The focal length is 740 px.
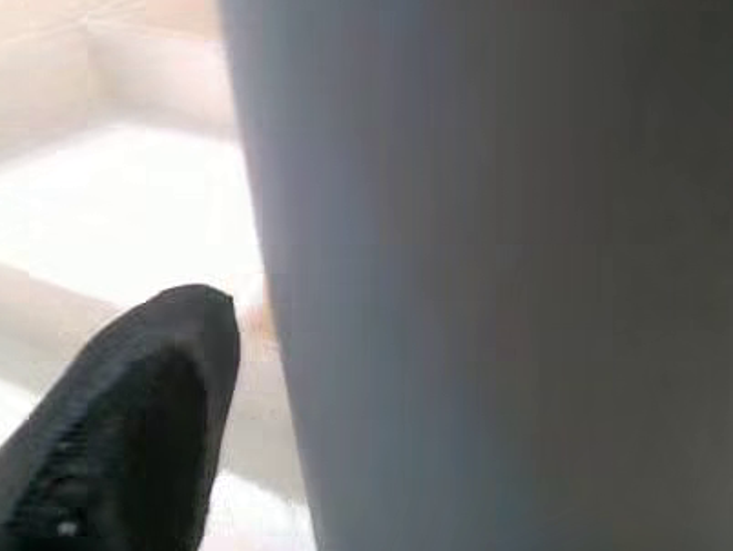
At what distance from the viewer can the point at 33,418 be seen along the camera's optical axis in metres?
0.072

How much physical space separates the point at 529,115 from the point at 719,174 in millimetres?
11

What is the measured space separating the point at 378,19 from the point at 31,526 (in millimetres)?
50

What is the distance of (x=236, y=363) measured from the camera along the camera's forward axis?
93mm

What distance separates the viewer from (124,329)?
8.4 centimetres

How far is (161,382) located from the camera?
75 millimetres

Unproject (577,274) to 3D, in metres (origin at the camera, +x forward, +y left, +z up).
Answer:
(0.045, -0.013, 0.000)

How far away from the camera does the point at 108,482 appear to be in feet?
0.219

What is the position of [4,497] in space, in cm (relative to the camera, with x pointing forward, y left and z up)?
(6.4, 3.0, -1.8)

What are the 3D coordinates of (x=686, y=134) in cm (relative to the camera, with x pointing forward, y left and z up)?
(3.8, -1.7, 0.8)

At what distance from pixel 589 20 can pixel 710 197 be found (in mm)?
13

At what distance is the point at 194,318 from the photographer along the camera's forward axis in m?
0.086

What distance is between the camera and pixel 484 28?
38 millimetres

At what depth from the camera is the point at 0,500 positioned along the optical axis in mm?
64

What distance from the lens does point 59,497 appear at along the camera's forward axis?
6.4 centimetres
